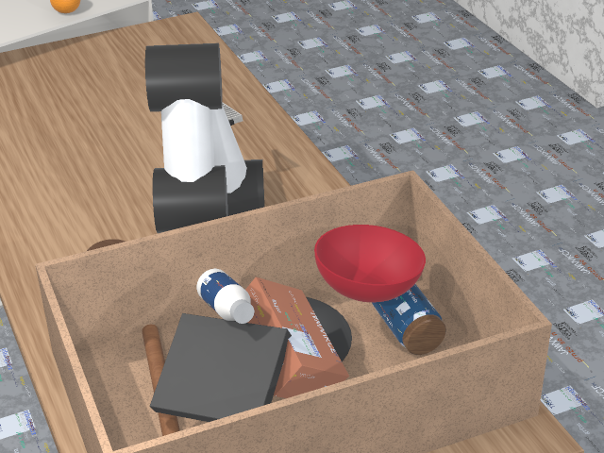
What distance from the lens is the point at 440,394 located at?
4.838 feet

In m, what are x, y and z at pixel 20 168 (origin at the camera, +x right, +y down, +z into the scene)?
(-0.527, -0.109, 2.115)

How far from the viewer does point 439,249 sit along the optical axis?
68.39 inches

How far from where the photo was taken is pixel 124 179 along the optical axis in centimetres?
208.0

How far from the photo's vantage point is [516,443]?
1.545m

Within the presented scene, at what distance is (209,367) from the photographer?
5.007 feet

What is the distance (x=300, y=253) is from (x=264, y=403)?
0.354 metres

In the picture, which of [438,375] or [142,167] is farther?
[142,167]

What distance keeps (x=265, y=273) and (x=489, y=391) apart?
426 millimetres

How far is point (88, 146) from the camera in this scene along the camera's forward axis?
2173 millimetres

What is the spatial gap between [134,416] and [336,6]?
270.8 centimetres

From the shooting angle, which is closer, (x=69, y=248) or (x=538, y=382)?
(x=538, y=382)

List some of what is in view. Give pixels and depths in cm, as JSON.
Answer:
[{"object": "box", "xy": [219, 368], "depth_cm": 152.1}]

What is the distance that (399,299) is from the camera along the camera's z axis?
5.518 feet

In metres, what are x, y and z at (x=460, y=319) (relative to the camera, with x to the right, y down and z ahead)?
(0.241, 0.142, 1.727)

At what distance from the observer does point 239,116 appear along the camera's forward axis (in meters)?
2.008

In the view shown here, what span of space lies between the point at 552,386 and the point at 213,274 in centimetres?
116.3

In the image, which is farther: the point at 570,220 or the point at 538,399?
the point at 570,220
